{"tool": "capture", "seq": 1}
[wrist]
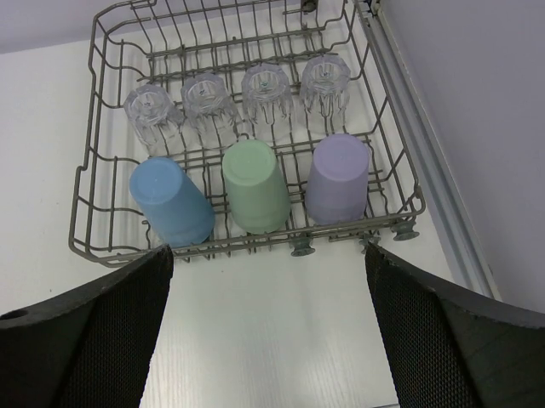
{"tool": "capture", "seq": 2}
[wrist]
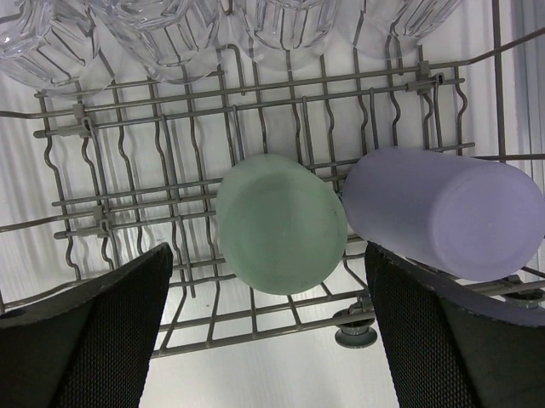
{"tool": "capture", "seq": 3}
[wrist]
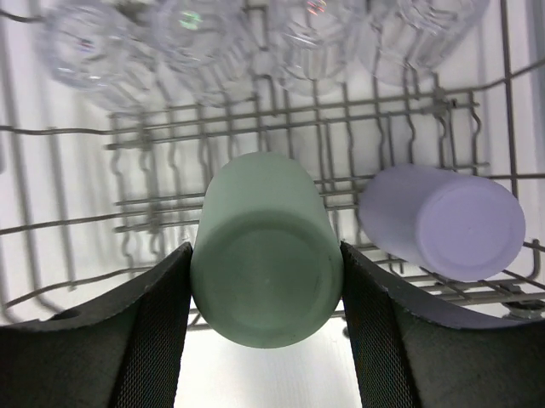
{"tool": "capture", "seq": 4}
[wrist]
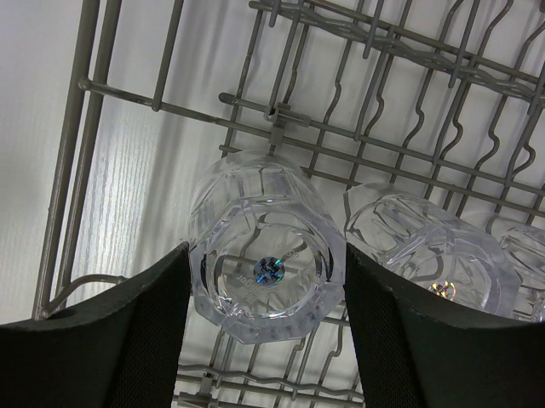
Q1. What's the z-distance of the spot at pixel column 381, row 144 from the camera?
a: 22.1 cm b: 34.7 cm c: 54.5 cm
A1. a

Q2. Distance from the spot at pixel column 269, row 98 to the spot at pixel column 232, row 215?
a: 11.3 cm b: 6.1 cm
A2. a

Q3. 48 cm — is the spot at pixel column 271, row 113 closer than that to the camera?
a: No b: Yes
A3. b

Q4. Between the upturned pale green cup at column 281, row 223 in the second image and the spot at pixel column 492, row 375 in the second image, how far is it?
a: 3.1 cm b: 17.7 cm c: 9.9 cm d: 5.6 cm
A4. c

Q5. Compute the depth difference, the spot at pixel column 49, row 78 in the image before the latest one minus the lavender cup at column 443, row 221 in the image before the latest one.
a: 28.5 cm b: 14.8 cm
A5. b

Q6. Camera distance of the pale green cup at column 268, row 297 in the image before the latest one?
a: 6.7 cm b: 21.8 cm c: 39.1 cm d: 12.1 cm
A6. d

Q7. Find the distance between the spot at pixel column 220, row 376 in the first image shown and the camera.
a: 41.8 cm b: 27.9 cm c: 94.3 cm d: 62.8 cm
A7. a

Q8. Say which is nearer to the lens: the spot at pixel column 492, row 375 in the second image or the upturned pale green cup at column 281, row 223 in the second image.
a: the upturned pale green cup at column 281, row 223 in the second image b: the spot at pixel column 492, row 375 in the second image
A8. b

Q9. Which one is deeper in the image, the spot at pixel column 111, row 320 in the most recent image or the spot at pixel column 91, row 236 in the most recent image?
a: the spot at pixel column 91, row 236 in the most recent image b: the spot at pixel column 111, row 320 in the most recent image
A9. a

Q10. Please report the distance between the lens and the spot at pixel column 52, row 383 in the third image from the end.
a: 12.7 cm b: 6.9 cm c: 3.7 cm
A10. b

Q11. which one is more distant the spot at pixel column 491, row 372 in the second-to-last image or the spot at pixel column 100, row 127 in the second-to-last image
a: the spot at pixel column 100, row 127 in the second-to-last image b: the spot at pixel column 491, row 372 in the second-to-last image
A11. a

